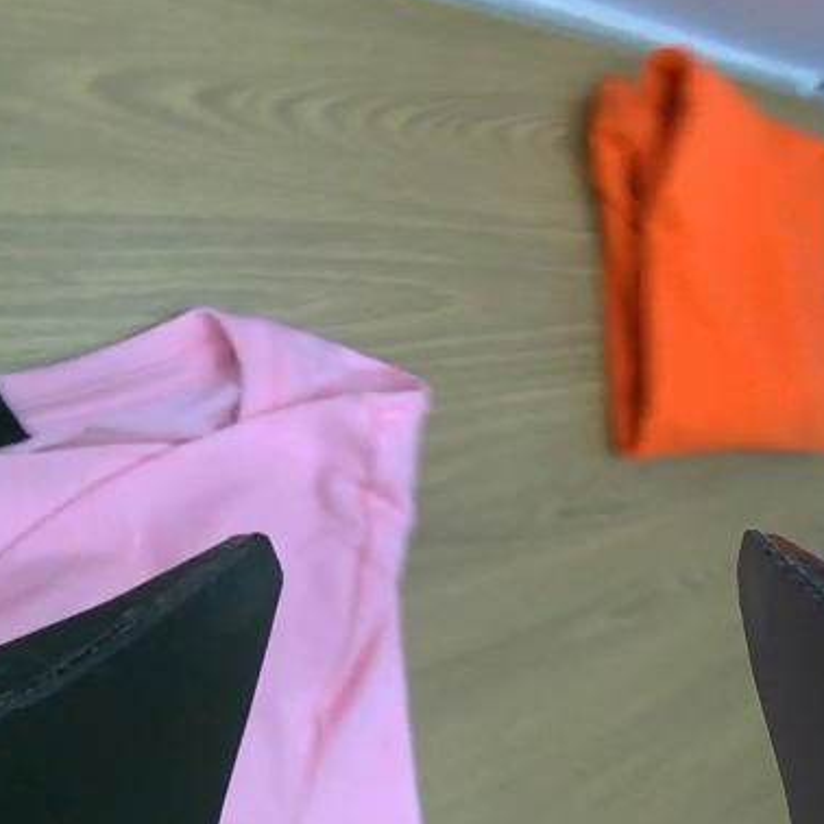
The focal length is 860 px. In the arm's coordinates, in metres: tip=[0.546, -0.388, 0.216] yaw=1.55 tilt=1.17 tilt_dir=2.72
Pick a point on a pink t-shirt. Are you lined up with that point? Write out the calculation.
Pink t-shirt: at (212, 428)
Spot straight below the gripper: (132, 561)
Error right in the image ~ 0.026 m
Error up in the image ~ 0.050 m
Image right, in the arm's axes = (cos(yaw), sin(yaw)) = (cos(1.55), sin(1.55)) = (0.021, 1.000)
Image up, in the arm's axes = (-sin(yaw), cos(yaw)) = (-1.000, 0.021)
Move = error right * image right + error up * image up = 0.026 * (0.021, 1.000) + 0.050 * (-1.000, 0.021) = (-0.049, 0.027) m
New position = tip + move = (0.546, -0.388) + (-0.049, 0.027) = (0.497, -0.361) m
Length of the move = sqrt((-0.049)**2 + 0.027**2) = 0.056 m
Lined up (within 0.02 m)? 0.056 >= 0.02, so no
